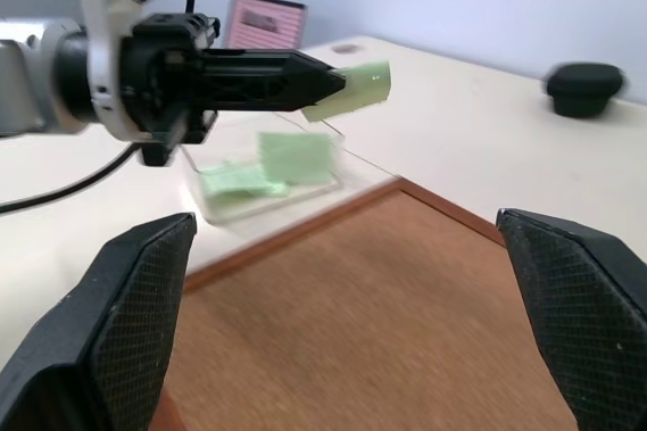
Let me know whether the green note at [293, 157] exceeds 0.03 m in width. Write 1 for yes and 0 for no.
1
